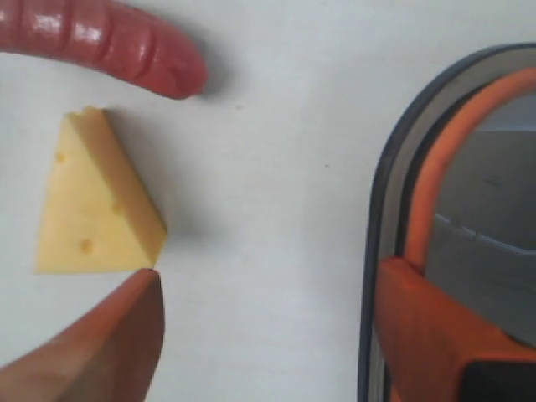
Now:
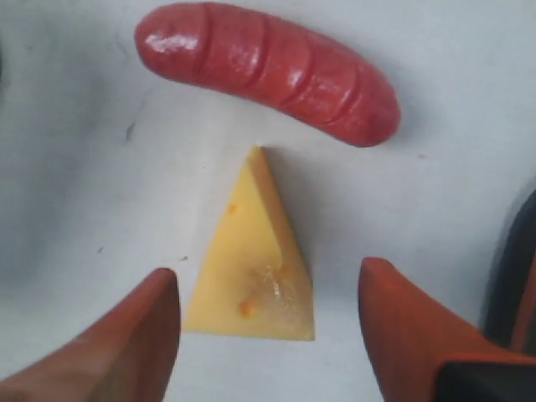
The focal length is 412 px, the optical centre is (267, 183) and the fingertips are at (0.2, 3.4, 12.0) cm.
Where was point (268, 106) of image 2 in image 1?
[87, 68]
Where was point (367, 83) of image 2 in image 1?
[162, 39]
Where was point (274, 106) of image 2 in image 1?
[91, 67]
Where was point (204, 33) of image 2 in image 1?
[15, 5]
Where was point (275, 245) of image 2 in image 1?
[104, 187]
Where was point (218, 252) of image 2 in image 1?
[53, 198]
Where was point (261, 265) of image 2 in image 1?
[94, 206]
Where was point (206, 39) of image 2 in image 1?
[17, 9]
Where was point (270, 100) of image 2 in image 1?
[85, 61]
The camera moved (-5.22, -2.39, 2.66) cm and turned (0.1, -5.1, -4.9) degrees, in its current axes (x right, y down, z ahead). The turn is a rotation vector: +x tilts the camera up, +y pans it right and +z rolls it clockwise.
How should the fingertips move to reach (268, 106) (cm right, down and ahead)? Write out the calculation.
Match in image 1: (87, 68)
Lens distortion: small
Without the rotation = (87, 68) rotated by (-0.1, 5.1, 4.9) degrees = (139, 60)
Shift in x = 139 − 268 = -129 px
Pixels from centre = 139 − 267 = -128 px
Depth = (focal length × move right − pixels from centre × move ahead) / shift = (412 × (-5.22) − (-128) × 2.66) / (-129) = (-2150.64 − (-340.48)) / (-129) = -1810.16 / (-129) = 14.0 cm
Right of the camera = (x − centre x) × depth / focal length = (268 − 267) × 14.0 / 412 = 0.0 cm
Down from the camera = (y − centre y) × depth / focal length = (106 − 183) × 14.0 / 412 = -2.6 cm
Offset = (right, down, depth) − fingertips = (0.0, -2.6, 14.0) − (0.2, 3.4, 12.0) = (-0.2, -6.0, 2.0) cm
Between the fingers? no
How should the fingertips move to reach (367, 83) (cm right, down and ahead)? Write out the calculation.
Match in image 1: (162, 39)
Lens distortion: small
Without the rotation = (162, 39) rotated by (-0.1, 5.1, 4.9) degrees = (213, 36)
Shift in x = 213 − 367 = -154 px
Pixels from centre = 213 − 267 = -54 px
Depth = (focal length × move right − pixels from centre × move ahead) / shift = (412 × (-5.22) − (-54) × 2.66) / (-154) = (-2150.64 − (-143.64)) / (-154) = -2007 / (-154) = 13.0 cm
Right of the camera = (x − centre x) × depth / focal length = (367 − 267) × 13.0 / 412 = 3.2 cm
Down from the camera = (y − centre y) × depth / focal length = (83 − 183) × 13.0 / 412 = -3.2 cm
Offset = (right, down, depth) − fingertips = (3.2, -3.2, 13.0) − (0.2, 3.4, 12.0) = (3.0, -6.6, 1.0) cm
Between the fingers? no
